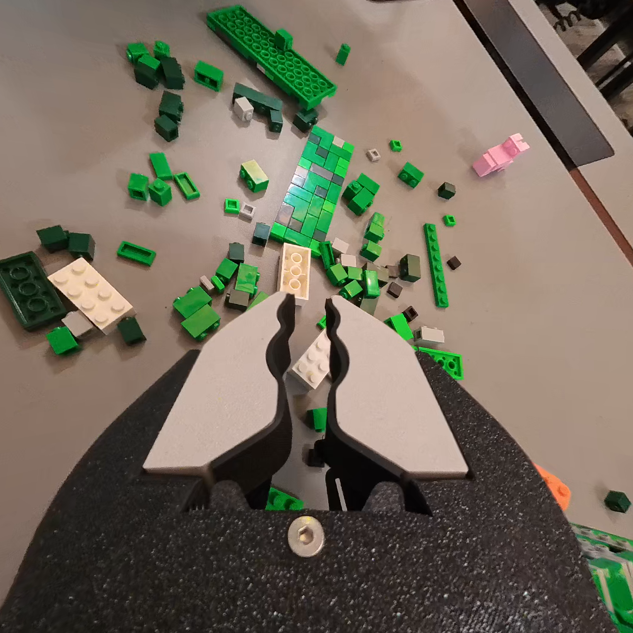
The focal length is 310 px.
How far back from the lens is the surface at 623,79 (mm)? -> 1354 mm
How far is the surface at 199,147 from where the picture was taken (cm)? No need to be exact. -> 19 cm
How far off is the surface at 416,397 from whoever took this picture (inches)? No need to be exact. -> 3 in
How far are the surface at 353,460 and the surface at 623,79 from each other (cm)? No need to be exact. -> 208 cm
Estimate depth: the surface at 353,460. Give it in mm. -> 69 mm
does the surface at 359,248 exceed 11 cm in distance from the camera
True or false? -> True
